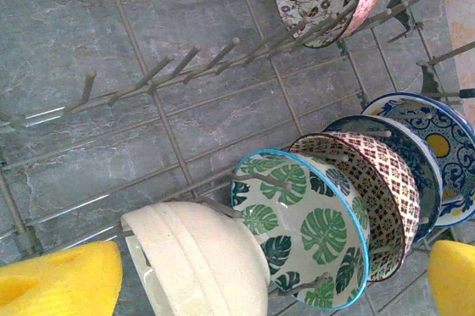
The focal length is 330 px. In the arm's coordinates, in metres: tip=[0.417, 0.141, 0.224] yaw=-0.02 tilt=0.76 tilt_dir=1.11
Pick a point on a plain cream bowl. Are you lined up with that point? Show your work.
Plain cream bowl: at (200, 263)
Spot straight below the gripper: (210, 233)
Error right in the picture ≈ -0.007 m
Error up in the picture ≈ -0.013 m
Picture right, in the arm's axes = (cos(yaw), sin(yaw)) = (cos(-0.02), sin(-0.02)) = (1.000, -0.020)
Picture up, in the arm's axes = (-sin(yaw), cos(yaw)) = (0.020, 1.000)
Move = error right × picture right + error up × picture up = -0.007 × (1.000, -0.020) + (-0.013) × (0.020, 1.000) = (-0.007, -0.013) m
New position = tip + move = (0.417, 0.141) + (-0.007, -0.013) = (0.410, 0.128) m
Distance to move = √((-0.007)² + (-0.013)²) = 0.015 m
Lined up (within 0.02 m)? 0.015 < 0.02, so yes
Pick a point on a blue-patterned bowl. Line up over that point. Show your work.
Blue-patterned bowl: at (449, 135)
Spot straight below the gripper: (210, 233)
Error right in the picture ≈ 0.208 m
Error up in the picture ≈ 0.074 m
Picture right, in the arm's axes = (cos(yaw), sin(yaw)) = (cos(-0.02), sin(-0.02)) = (1.000, -0.020)
Picture up, in the arm's axes = (-sin(yaw), cos(yaw)) = (0.020, 1.000)
Move = error right × picture right + error up × picture up = 0.208 × (1.000, -0.020) + 0.074 × (0.020, 1.000) = (0.209, 0.070) m
New position = tip + move = (0.417, 0.141) + (0.209, 0.070) = (0.626, 0.211) m
Distance to move = √(0.209² + 0.070²) = 0.220 m
Lined up before moving (within 0.02 m)? 0.220 ≥ 0.02, so no
